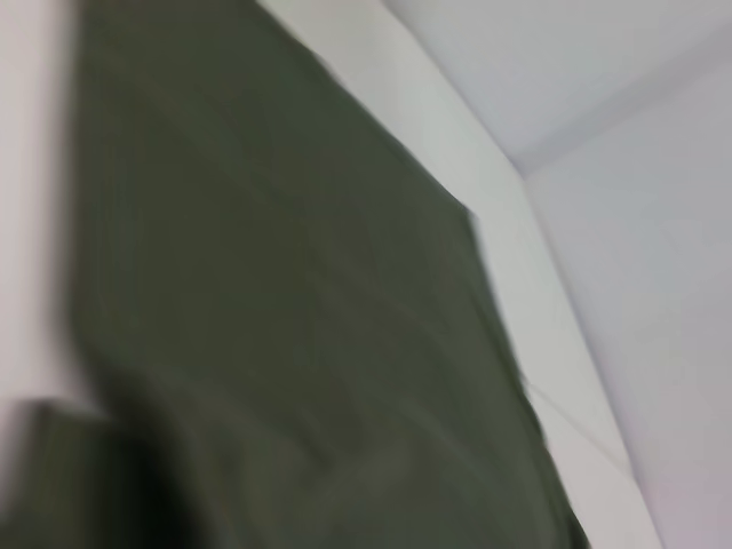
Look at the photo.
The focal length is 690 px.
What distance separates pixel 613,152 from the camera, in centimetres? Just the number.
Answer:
115.3
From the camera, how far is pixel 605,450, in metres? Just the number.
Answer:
0.894
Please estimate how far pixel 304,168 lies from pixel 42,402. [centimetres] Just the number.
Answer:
30.6
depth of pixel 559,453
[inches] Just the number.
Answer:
28.3
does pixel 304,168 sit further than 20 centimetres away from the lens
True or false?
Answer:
true
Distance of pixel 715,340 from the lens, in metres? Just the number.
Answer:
0.956
